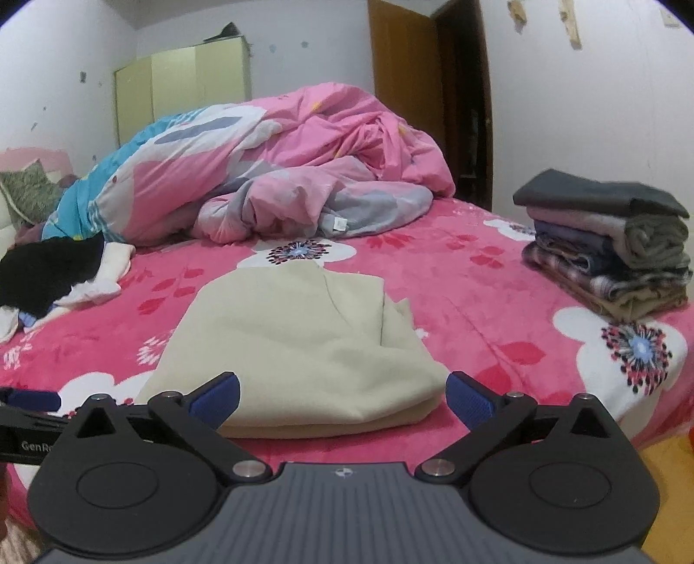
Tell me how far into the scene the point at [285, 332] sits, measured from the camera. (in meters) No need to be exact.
0.28 meters

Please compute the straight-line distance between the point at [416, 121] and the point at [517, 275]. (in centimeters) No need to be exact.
227 centimeters

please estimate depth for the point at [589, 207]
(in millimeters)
320 millimeters

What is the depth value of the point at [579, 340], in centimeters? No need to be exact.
29 centimeters

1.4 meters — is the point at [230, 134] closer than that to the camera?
yes

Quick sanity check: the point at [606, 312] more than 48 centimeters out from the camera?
no

